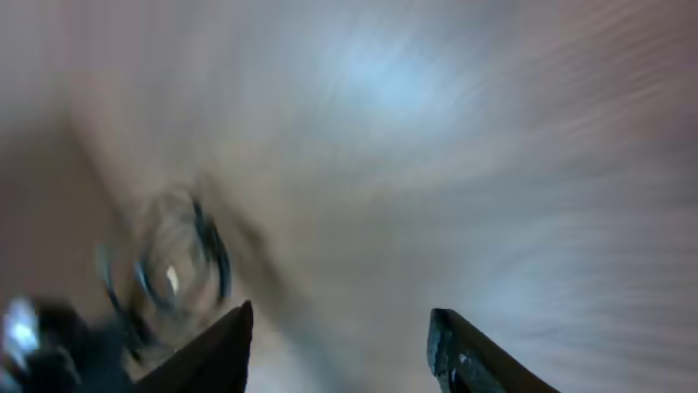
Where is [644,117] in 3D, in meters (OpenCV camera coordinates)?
(0.086, -0.022, 0.100)

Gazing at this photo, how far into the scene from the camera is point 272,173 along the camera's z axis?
0.843 feet

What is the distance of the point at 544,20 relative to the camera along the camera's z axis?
106 millimetres

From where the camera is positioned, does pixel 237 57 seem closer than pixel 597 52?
No

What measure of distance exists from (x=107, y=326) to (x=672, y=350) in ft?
1.429

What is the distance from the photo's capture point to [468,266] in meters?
0.170

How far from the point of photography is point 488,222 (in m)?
0.151

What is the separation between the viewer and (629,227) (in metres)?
0.115

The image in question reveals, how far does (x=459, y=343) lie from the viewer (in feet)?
0.252

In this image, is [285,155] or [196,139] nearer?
[285,155]

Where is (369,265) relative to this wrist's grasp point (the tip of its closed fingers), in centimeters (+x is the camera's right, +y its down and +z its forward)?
(1.5, 1.0, 13.2)

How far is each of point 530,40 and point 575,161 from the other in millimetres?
42

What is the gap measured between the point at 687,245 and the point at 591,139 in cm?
4.2

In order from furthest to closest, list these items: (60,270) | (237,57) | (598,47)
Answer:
(60,270), (237,57), (598,47)

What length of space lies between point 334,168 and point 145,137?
32.7 centimetres

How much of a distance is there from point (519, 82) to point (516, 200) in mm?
45

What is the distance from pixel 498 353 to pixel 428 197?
0.105 m

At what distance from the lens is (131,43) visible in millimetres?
325

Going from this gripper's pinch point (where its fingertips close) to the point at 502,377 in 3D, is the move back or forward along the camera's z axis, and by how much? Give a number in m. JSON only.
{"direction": "back", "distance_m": 0.035}

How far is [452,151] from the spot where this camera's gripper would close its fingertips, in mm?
88

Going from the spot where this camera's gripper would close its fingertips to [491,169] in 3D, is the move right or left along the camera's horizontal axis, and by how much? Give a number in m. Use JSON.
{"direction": "right", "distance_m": 0.058}

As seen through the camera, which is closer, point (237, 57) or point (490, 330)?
point (490, 330)

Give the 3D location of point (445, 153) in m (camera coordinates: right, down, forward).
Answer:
(0.043, -0.018, 0.151)

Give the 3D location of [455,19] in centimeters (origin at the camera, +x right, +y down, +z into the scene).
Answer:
(3.9, -6.2, 12.3)

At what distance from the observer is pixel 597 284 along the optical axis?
131mm

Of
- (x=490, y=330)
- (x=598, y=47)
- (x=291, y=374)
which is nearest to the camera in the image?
(x=598, y=47)

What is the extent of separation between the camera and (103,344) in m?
0.349
